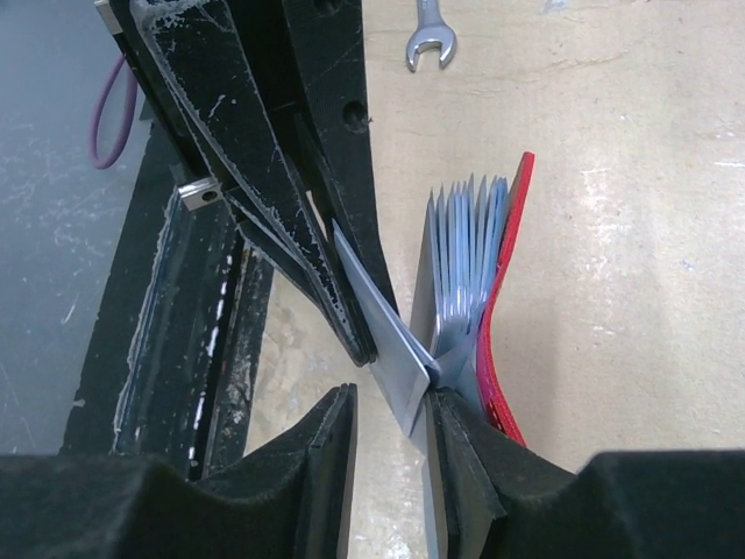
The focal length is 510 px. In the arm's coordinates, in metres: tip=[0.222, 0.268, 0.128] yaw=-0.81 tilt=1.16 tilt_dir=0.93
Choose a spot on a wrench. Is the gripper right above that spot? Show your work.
Wrench: at (434, 35)
Going straight down, the gripper lands at: (410, 417)
Error right in the image ≈ -0.008 m (measured in the arm's xy plane; from this camera angle, the point appears right of the landing spot)
Error up in the image ≈ 0.263 m
Image right, in the arm's axes = (cos(yaw), sin(yaw)) = (cos(-0.81), sin(-0.81)) = (0.689, -0.724)
Image up, in the arm's axes = (-sin(yaw), cos(yaw)) = (0.724, 0.689)
Move = error right · image right + error up · image up = -0.008 · (0.689, -0.724) + 0.263 · (0.724, 0.689) = (0.185, 0.187) m
New position = tip + move = (0.222, 0.268) + (0.185, 0.187) = (0.407, 0.455) m
Length of the move = √(0.185² + 0.187²) = 0.263 m
Lined up (within 0.02 m)? 0.263 ≥ 0.02, so no
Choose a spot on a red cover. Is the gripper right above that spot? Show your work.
Red cover: at (492, 398)
Going straight down, the gripper lands at: (410, 417)
Error right in the image ≈ 0.032 m
Error up in the image ≈ -0.001 m
Image right, in the arm's axes = (cos(yaw), sin(yaw)) = (cos(-0.81), sin(-0.81)) = (0.689, -0.724)
Image up, in the arm's axes = (-sin(yaw), cos(yaw)) = (0.724, 0.689)
Move = error right · image right + error up · image up = 0.032 · (0.689, -0.724) + (-0.001) · (0.724, 0.689) = (0.021, -0.024) m
New position = tip + move = (0.222, 0.268) + (0.021, -0.024) = (0.243, 0.244) m
Length of the move = √(0.021² + (-0.024)²) = 0.032 m
Lined up (within 0.02 m)? 0.032 ≥ 0.02, so no
